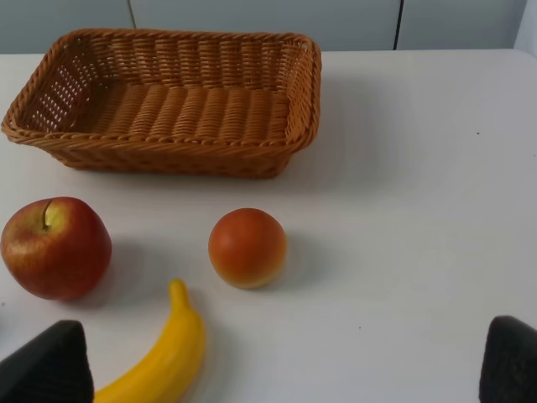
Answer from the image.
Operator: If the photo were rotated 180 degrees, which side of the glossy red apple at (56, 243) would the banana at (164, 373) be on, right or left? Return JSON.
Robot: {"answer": "left"}
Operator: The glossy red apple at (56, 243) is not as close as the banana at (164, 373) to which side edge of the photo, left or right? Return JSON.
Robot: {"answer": "right"}
